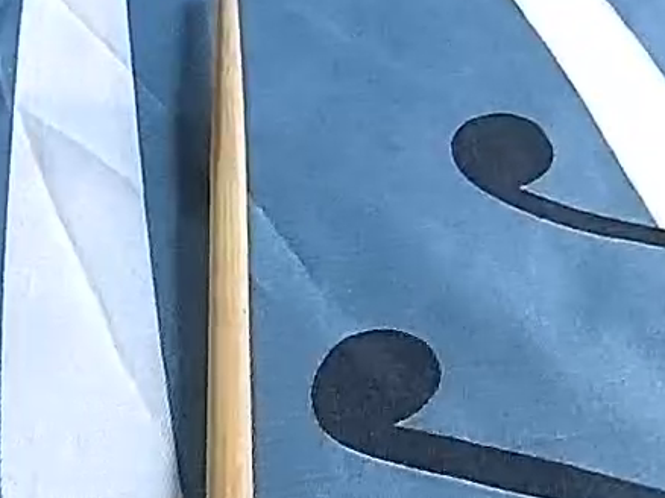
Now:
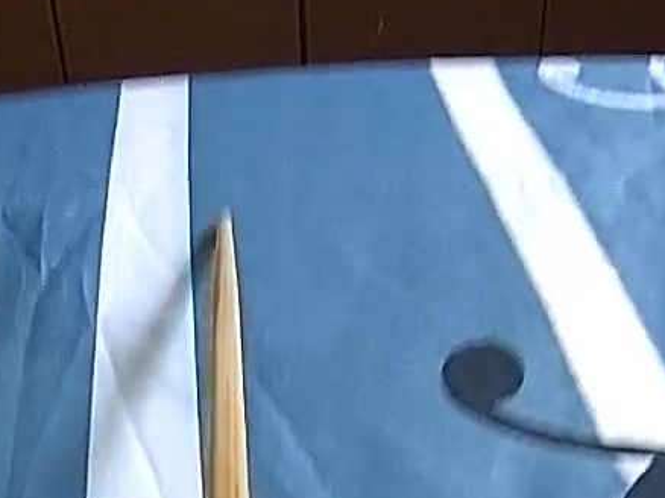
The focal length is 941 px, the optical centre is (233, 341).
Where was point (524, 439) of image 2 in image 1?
[564, 225]
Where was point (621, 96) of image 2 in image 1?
out of view
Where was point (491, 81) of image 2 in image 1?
out of view
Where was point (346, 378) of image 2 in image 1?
[333, 155]
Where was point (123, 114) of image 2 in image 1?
out of view
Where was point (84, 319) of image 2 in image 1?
out of view
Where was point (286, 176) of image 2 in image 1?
out of view
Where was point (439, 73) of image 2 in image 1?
out of view
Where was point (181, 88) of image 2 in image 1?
out of view
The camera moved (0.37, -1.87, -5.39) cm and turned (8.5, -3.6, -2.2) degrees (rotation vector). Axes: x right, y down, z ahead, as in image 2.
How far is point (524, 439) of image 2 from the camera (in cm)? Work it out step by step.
Match in image 1: (564, 225)
Lens distortion: too large to triangulate
Estimated depth: about 22.7 cm
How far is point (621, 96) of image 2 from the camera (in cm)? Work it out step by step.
Match in image 1: out of view, so can't triangulate
Estimated depth: about 36.1 cm
